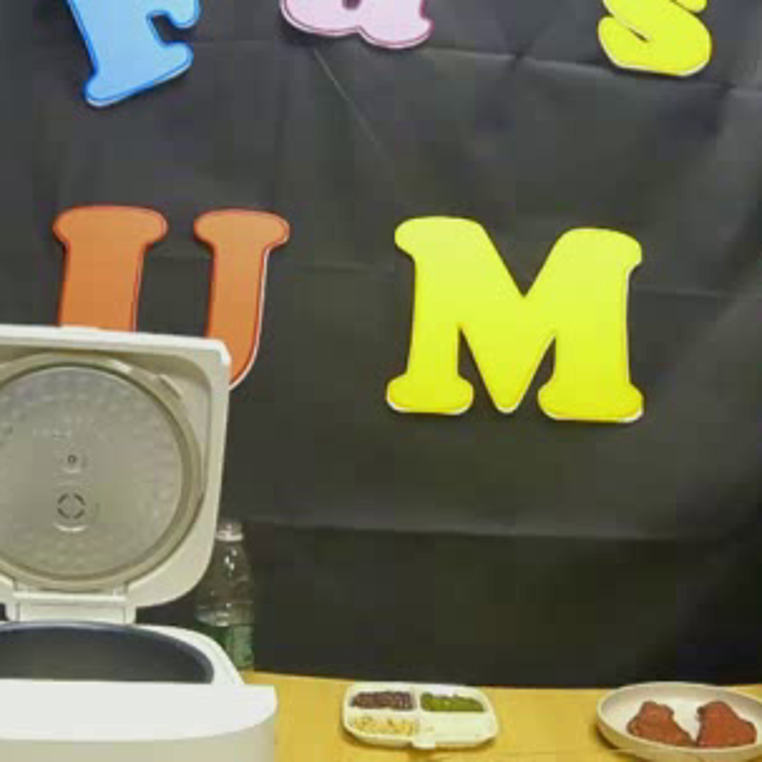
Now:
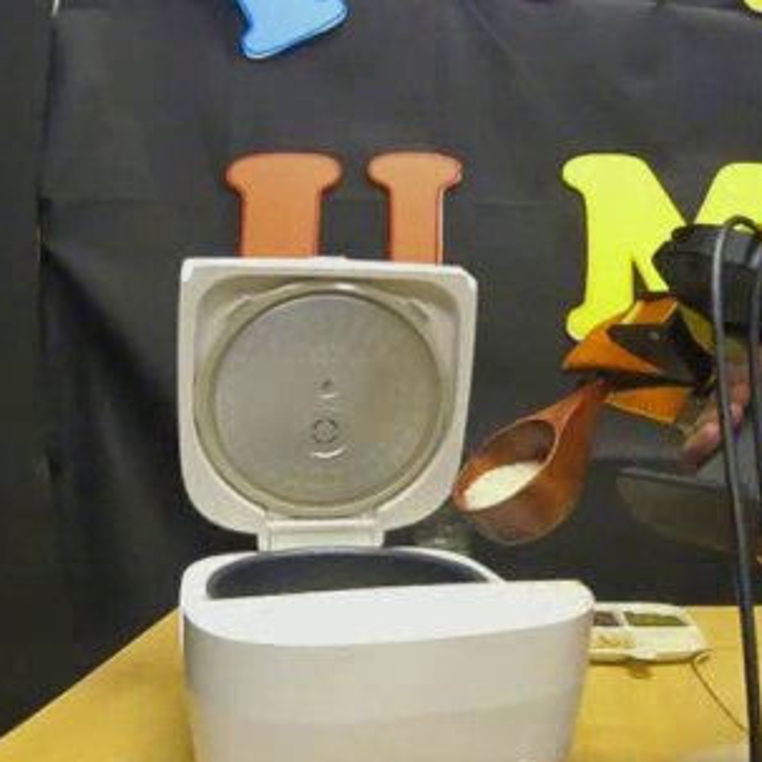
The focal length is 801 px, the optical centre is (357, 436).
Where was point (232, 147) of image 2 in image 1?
[62, 197]
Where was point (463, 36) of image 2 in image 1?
[308, 89]
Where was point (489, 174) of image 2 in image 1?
[317, 235]
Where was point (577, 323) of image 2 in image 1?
[396, 393]
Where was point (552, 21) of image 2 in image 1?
[401, 74]
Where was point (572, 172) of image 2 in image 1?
[404, 234]
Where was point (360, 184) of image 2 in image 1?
[186, 241]
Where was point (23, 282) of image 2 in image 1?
out of view
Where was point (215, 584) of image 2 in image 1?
out of view
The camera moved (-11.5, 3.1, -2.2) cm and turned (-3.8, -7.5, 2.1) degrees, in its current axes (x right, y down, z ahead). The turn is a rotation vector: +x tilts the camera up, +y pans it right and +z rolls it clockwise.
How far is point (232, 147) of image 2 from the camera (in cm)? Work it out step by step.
In image 1: (62, 197)
Lens distortion: too large to triangulate
Depth ≈ 106.7 cm
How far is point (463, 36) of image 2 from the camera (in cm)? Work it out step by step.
In image 1: (308, 89)
Lens distortion: too large to triangulate
Depth ≈ 102.4 cm
